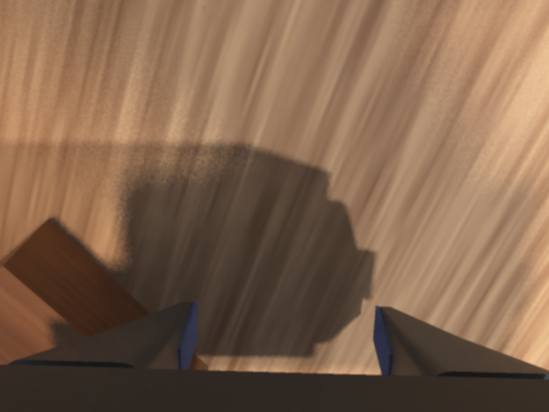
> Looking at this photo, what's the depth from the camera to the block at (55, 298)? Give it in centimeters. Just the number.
12.4
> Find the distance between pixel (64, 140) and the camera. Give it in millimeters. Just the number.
132
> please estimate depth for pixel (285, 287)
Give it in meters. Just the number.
0.147
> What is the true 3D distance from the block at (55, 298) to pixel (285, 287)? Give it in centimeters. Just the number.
5.9
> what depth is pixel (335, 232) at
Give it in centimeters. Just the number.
14.0
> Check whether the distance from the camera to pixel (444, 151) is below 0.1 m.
No.
